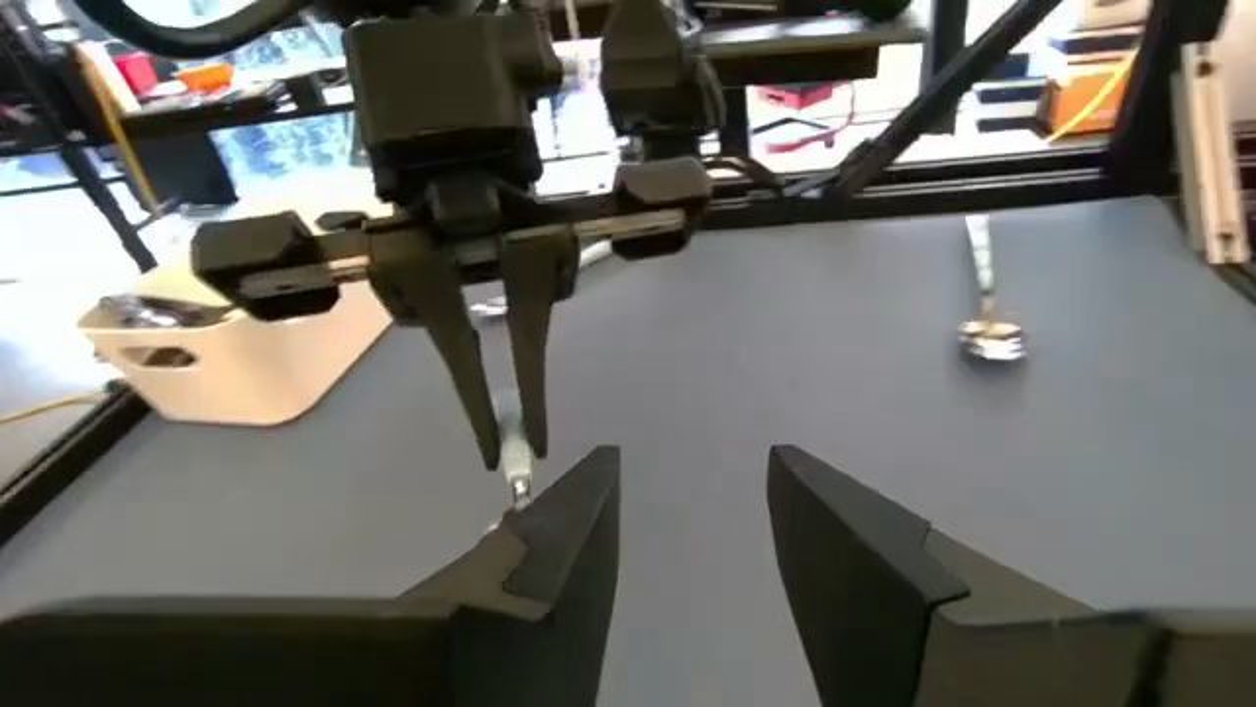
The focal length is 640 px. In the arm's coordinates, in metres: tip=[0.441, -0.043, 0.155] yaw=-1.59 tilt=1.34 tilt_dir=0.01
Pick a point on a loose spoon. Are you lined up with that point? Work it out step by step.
Loose spoon: at (990, 338)
Spot straight below the gripper: below the image
Offset right in the image ≈ 0.179 m
Offset up in the image ≈ 0.231 m
Image right, in the arm's axes = (cos(yaw), sin(yaw)) = (cos(-1.59), sin(-1.59)) = (-0.019, -1.000)
Image up, in the arm's axes = (-sin(yaw), cos(yaw)) = (1.000, -0.019)
Move = offset right × image right + offset up × image up = 0.179 × (-0.019, -1.000) + 0.231 × (1.000, -0.019) = (0.228, -0.183) m
New position = tip + move = (0.441, -0.043) + (0.228, -0.183) = (0.669, -0.226) m
Distance to move = √(0.228² + (-0.183)²) = 0.292 m
Lined up (within 0.02 m)? 0.292 ≥ 0.02, so no
